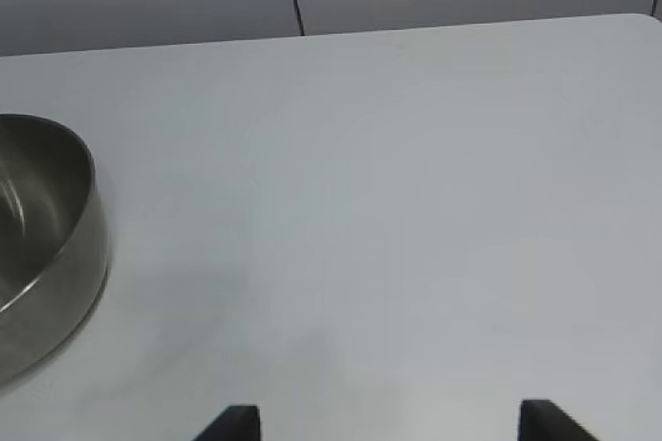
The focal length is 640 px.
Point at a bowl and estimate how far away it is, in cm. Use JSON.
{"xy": [40, 244], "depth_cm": 43.7}
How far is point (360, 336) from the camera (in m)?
0.38
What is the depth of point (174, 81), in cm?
57.3
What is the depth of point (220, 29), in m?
0.64
